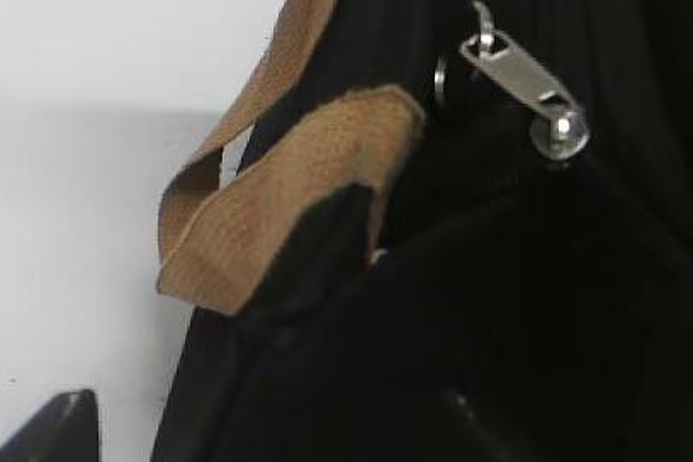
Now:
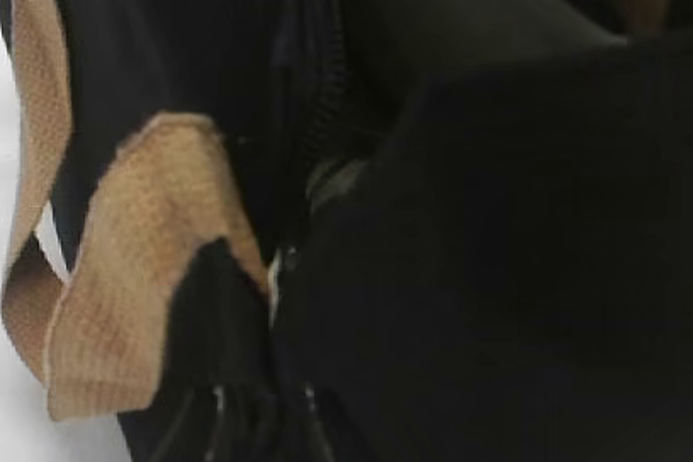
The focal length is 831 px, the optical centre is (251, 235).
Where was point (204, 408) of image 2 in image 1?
on the gripper
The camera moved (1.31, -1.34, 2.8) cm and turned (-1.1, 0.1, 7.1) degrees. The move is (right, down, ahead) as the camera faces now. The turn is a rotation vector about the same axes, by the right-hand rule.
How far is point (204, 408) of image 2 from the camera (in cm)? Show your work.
In image 1: it moves with the camera, so can't triangulate
Depth by eye ≈ 10.3 cm
